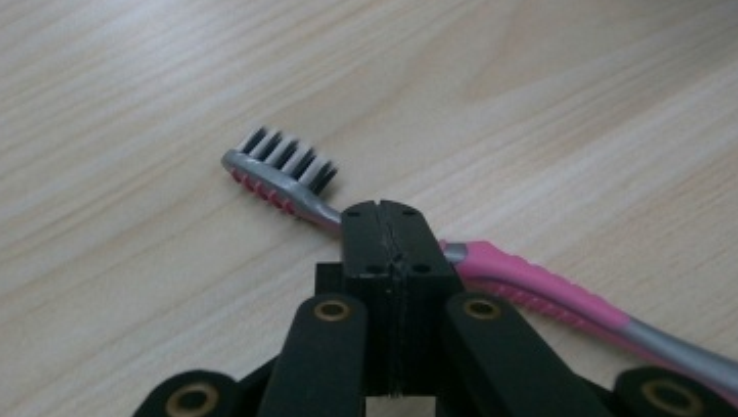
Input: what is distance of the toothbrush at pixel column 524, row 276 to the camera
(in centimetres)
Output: 9.1 cm
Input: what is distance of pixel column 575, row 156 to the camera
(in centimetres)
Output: 13.0 cm
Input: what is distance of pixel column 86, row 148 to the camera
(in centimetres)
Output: 13.7 cm
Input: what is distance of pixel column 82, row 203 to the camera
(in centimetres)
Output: 12.9 cm
